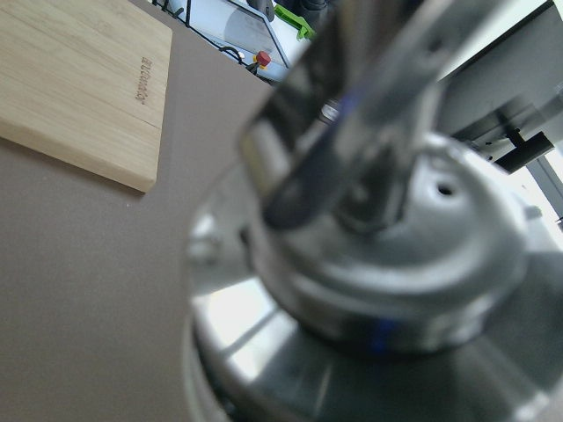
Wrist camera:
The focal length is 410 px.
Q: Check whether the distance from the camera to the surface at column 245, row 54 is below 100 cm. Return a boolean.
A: true
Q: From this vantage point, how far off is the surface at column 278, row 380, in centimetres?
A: 10.8 cm
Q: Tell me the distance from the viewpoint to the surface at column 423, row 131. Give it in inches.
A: 4.6 in
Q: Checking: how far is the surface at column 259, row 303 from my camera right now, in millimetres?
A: 125 mm
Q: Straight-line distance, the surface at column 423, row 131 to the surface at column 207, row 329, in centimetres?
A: 8.5 cm
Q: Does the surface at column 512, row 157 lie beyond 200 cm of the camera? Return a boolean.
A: false
